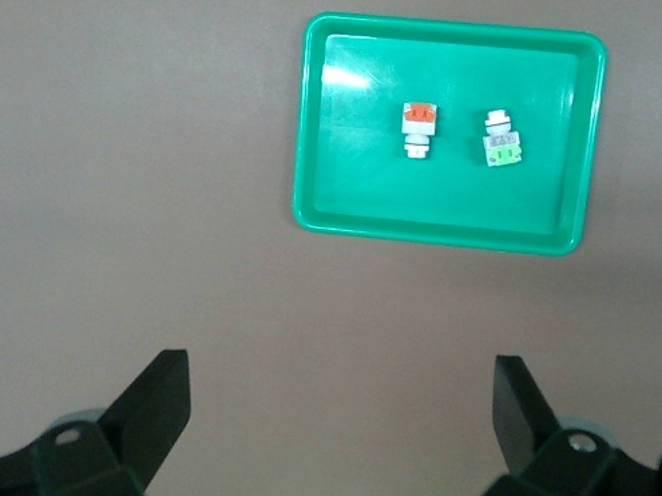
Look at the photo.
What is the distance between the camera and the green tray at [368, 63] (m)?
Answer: 0.606 m
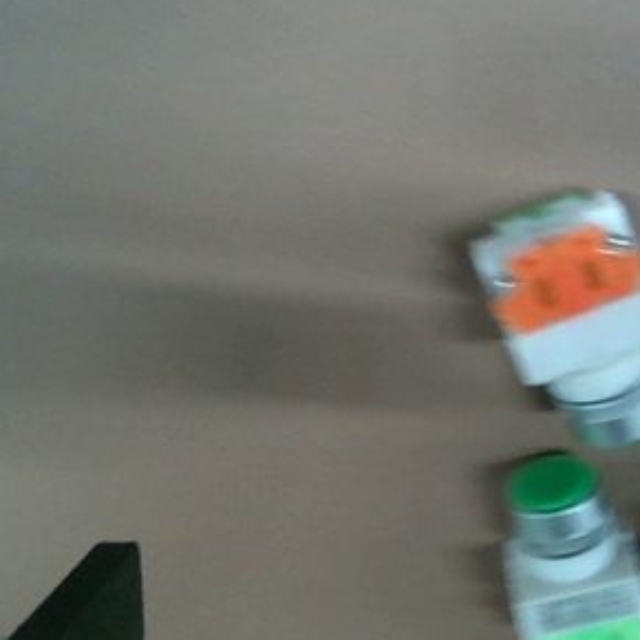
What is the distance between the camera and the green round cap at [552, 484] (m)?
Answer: 0.239 m
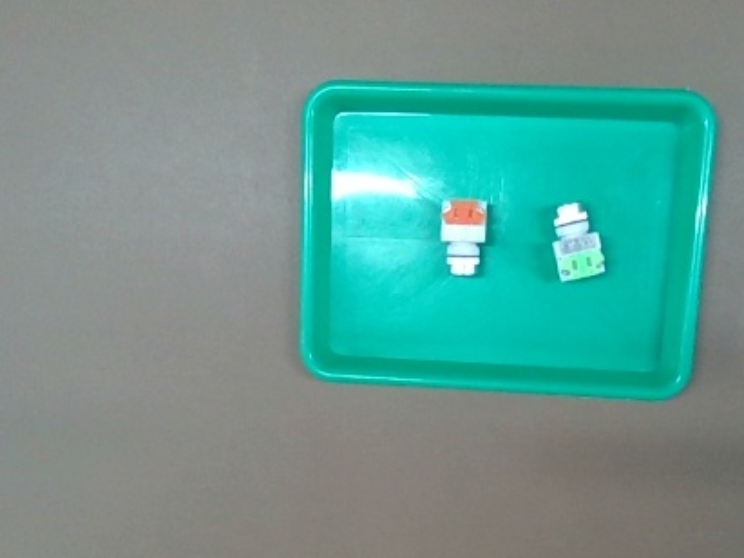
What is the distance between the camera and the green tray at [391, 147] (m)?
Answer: 0.602 m
